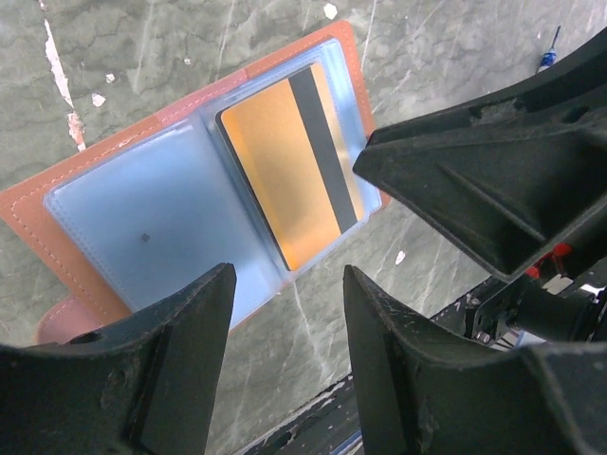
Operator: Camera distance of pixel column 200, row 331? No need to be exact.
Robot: approximately 0.10 metres
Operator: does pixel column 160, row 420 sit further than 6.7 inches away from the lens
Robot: no
